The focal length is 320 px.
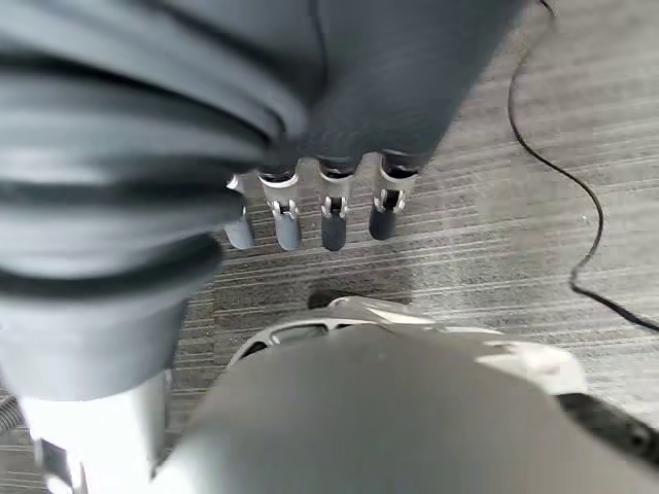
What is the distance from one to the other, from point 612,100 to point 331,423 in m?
0.811

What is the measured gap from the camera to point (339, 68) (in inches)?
2.54

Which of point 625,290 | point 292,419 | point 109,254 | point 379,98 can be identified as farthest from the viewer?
point 625,290

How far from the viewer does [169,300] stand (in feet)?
0.217

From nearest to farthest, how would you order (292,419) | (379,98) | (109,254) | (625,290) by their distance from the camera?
(109,254) < (292,419) < (379,98) < (625,290)

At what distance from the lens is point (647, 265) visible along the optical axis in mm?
548

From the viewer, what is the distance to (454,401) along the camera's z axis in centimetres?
8.5

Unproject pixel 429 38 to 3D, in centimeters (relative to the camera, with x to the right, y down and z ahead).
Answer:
(2.2, -4.4, 6.3)

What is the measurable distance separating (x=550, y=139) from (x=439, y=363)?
690mm

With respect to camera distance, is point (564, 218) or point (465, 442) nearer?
point (465, 442)

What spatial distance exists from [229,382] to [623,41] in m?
0.899

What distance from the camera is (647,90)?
57.2 centimetres

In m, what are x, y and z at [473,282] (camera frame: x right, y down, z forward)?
(0.296, 0.033, 0.605)

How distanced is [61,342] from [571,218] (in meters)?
0.731

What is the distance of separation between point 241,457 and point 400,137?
0.394ft

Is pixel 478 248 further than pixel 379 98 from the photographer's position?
Yes

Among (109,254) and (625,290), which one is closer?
(109,254)

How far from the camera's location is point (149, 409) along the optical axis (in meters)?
0.111

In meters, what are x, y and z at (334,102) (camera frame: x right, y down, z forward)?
(0.005, -0.038, 0.076)

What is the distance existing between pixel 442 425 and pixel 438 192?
61.9cm

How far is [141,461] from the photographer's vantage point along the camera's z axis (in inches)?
5.38

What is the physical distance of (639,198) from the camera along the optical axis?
55.9 centimetres

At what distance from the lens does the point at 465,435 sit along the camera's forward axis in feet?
0.247
